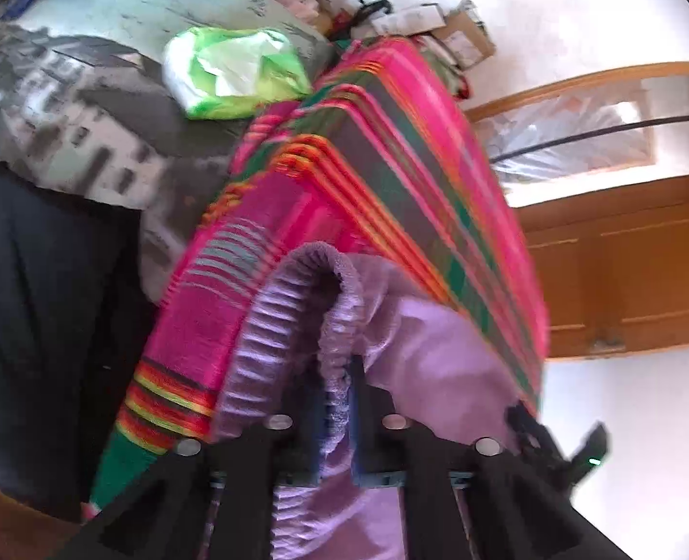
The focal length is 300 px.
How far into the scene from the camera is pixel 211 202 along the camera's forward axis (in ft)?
0.730

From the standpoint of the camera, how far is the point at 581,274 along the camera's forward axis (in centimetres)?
110.2

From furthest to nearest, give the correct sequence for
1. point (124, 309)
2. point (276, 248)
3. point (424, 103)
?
point (424, 103), point (124, 309), point (276, 248)

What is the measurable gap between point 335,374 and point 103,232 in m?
0.157

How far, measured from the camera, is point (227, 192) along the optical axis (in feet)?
0.650

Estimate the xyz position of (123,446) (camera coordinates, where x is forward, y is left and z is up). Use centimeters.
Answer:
(7.0, 7.7, -5.8)

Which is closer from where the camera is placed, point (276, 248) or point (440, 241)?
point (276, 248)

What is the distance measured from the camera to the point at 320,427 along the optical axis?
80 mm

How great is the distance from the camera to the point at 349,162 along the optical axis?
0.519 feet

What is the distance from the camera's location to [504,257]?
36.7 cm

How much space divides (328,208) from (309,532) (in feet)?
0.486

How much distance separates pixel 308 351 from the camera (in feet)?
0.372

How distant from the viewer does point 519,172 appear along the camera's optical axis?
146.6 cm

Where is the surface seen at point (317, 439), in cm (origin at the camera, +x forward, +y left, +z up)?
(7.5, 0.7, -4.5)

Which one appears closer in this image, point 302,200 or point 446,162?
point 302,200

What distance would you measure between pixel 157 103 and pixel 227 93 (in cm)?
6.8

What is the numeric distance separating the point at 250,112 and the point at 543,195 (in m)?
1.890

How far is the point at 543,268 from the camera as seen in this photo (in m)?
1.283

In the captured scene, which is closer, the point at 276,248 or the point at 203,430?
the point at 203,430

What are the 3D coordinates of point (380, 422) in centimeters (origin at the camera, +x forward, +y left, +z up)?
(7.9, -1.1, -4.1)

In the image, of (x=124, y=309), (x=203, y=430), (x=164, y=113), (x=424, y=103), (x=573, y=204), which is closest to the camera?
(x=203, y=430)

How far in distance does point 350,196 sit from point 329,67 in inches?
12.94

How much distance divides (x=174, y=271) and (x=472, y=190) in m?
0.307
